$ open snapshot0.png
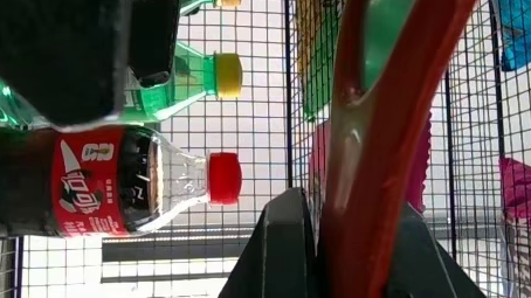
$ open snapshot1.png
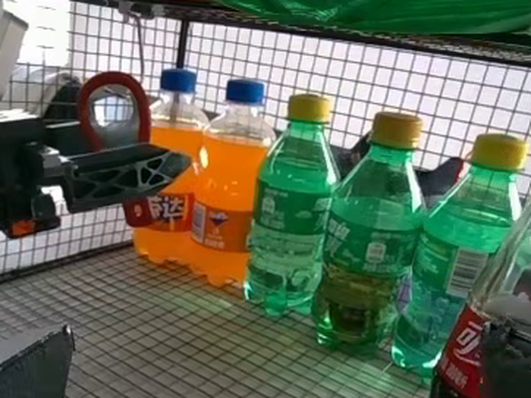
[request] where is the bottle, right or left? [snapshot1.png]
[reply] right
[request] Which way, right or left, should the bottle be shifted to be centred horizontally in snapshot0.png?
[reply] right
